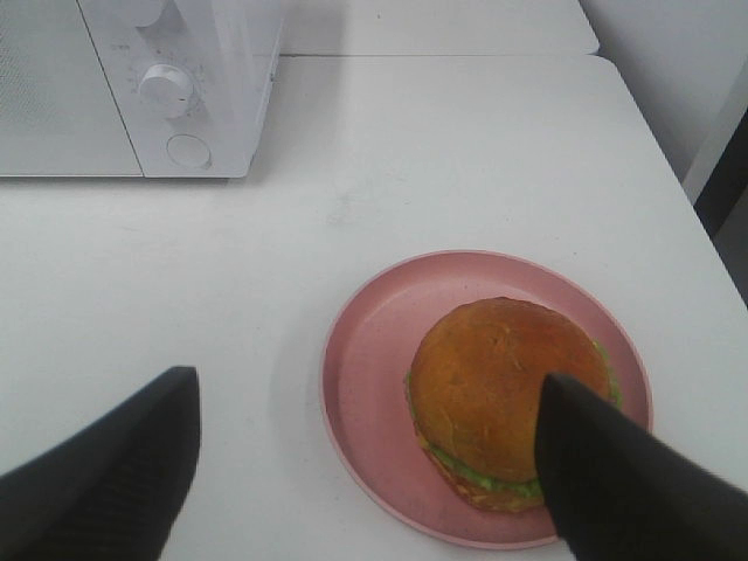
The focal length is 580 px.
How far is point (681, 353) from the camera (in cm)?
41.4
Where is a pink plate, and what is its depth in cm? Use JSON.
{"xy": [374, 352], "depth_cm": 40.6}
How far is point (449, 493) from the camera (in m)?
0.341
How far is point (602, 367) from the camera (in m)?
0.307
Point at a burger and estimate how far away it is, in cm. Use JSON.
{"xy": [508, 392], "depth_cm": 28.6}
